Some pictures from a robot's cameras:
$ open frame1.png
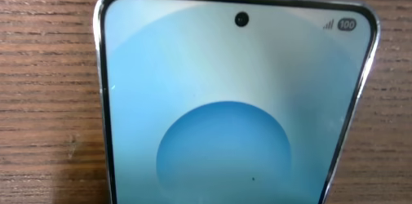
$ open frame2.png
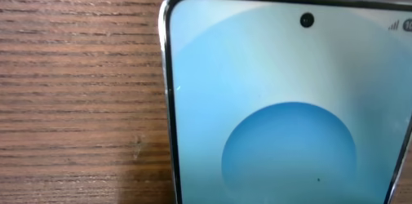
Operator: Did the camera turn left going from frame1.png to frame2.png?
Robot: yes
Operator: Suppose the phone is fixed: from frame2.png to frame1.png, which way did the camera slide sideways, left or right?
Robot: right
